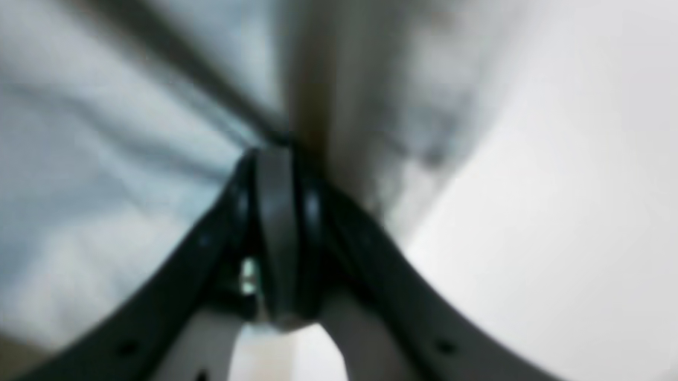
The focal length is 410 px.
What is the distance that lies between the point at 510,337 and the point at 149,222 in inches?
6.04

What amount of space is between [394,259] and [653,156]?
13.0 cm

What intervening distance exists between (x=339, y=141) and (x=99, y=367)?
80 mm

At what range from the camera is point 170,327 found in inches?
2.31

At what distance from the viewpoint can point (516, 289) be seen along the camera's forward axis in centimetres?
16.6

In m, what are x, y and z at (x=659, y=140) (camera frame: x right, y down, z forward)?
(0.110, -0.017, 0.156)

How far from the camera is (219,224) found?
87mm

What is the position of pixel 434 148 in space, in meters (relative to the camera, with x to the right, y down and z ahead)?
(0.027, -0.012, 0.124)

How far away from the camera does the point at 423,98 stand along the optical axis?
117 mm

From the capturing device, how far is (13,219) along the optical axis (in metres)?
0.092

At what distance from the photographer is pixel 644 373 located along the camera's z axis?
0.239 m

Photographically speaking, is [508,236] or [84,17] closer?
[84,17]

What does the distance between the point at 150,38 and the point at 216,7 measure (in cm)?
1.6

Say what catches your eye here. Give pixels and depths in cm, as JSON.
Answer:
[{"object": "t-shirt", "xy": [36, 127], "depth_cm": 8.4}]

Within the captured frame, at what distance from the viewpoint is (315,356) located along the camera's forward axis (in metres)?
0.142

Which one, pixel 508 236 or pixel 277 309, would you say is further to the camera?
pixel 508 236

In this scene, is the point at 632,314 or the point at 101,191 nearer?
the point at 101,191

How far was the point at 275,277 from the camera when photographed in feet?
0.302
